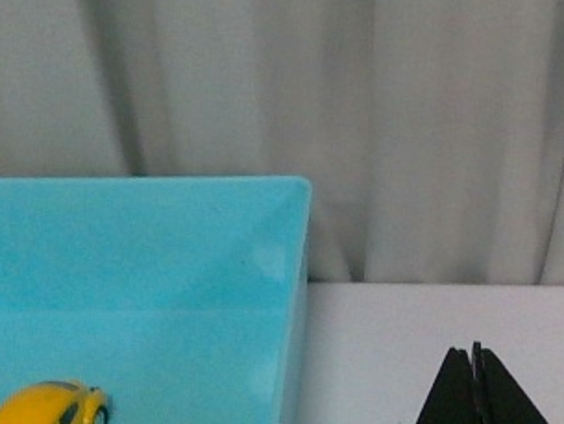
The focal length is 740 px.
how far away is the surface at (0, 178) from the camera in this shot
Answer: 18.9 in
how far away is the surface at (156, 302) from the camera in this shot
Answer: 20.4 in
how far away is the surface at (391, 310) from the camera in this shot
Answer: 20.1 in
